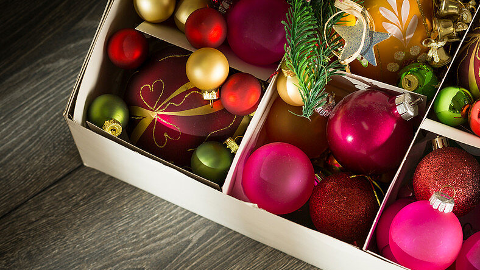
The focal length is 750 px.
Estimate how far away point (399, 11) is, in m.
0.652
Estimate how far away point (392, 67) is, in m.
0.667
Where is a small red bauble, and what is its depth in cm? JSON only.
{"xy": [449, 178], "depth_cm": 62.1}
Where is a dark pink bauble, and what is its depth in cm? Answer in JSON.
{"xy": [368, 132], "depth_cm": 61.8}
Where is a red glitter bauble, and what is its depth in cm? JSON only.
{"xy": [343, 207], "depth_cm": 62.7}
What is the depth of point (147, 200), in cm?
72.8
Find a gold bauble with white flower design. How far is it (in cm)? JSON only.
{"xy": [400, 24], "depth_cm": 65.3}
